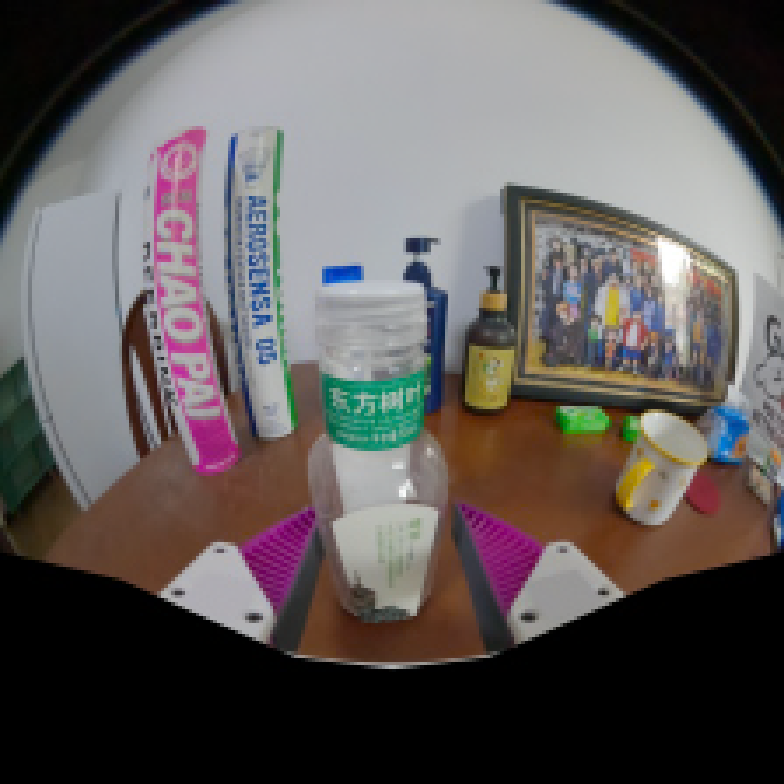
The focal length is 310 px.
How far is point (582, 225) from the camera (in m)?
0.368
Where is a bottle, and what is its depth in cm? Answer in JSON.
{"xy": [379, 484], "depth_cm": 11.0}
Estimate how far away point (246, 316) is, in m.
0.298
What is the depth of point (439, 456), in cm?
12.7
